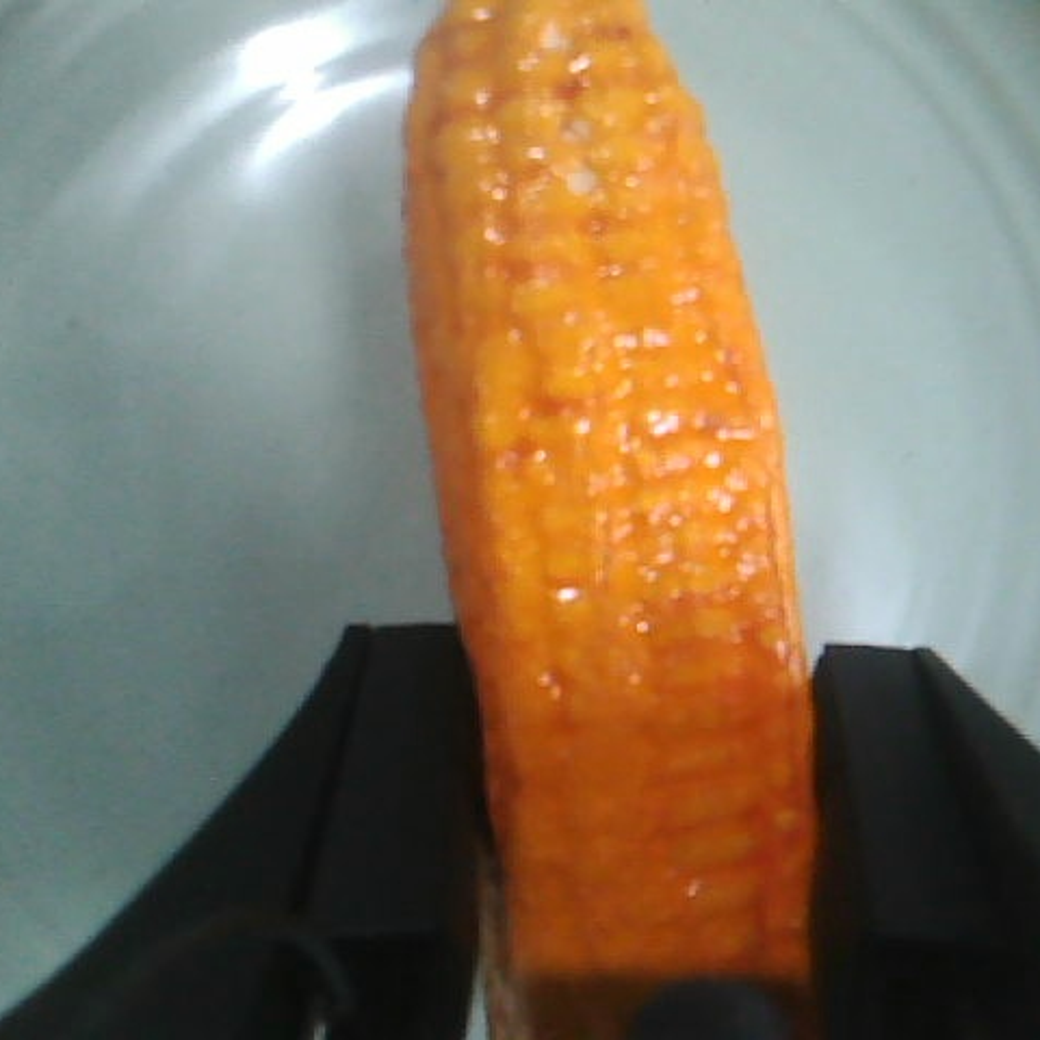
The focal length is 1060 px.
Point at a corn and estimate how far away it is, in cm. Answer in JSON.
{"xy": [603, 434], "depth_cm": 9.5}
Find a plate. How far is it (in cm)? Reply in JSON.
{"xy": [1034, 434], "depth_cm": 15.3}
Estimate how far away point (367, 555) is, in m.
0.142
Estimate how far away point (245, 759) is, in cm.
13.8
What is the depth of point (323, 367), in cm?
14.0
